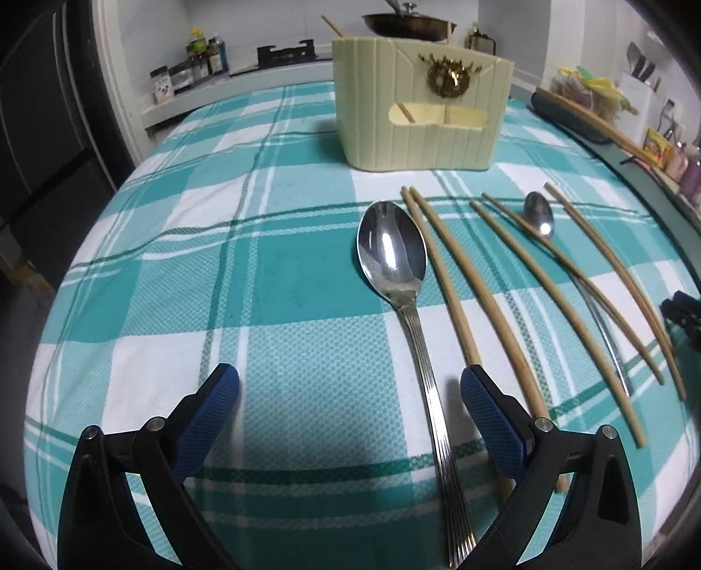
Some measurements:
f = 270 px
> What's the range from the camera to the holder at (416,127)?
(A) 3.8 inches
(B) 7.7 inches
(B)
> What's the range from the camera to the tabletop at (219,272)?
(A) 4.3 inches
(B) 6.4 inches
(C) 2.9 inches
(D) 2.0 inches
(B)
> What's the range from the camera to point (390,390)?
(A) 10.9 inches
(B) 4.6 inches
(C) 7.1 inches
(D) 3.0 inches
(B)
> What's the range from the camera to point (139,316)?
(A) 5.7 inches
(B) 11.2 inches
(A)
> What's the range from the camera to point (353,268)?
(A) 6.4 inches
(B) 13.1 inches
(A)
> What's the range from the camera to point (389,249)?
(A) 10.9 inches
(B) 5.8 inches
(B)
